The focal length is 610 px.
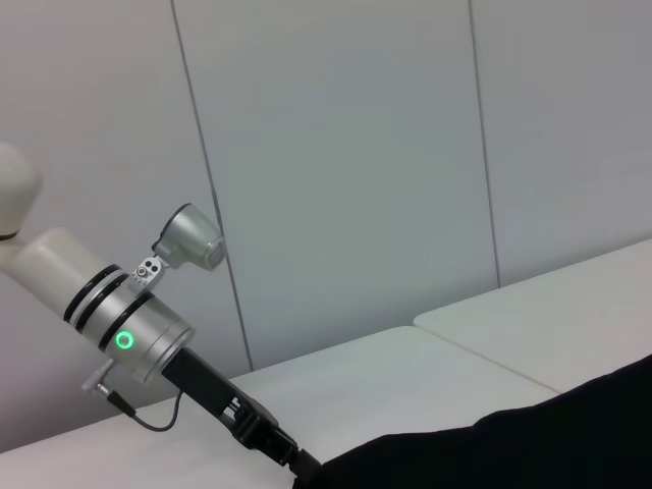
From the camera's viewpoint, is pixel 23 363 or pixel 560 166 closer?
pixel 23 363

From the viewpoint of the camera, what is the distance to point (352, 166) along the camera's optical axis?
0.84m

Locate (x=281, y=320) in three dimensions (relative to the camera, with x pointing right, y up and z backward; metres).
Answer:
(-0.070, -0.102, -0.854)

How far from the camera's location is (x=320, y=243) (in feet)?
2.79

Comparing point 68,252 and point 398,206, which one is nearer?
point 68,252

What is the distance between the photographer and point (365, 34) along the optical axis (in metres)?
0.81

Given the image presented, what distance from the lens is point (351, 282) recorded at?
876 mm

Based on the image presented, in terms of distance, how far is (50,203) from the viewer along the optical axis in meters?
0.74

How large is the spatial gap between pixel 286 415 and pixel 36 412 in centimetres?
34.5

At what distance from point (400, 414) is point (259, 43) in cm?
47.7

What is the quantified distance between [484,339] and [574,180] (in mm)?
359

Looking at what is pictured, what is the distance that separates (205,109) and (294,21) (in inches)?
6.23

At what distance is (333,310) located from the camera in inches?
34.47

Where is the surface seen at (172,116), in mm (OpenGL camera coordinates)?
(-195, 159, -759)

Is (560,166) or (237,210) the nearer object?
(237,210)

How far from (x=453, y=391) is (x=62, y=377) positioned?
0.48 m

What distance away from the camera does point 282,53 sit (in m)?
0.78

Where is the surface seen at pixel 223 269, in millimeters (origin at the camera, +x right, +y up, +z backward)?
(-143, -30, -816)

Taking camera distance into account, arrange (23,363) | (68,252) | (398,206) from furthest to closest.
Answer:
1. (398,206)
2. (23,363)
3. (68,252)

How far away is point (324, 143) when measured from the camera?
823 mm

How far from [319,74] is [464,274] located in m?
0.36

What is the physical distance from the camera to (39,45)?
0.70m

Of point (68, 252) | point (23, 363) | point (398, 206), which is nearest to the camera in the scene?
point (68, 252)
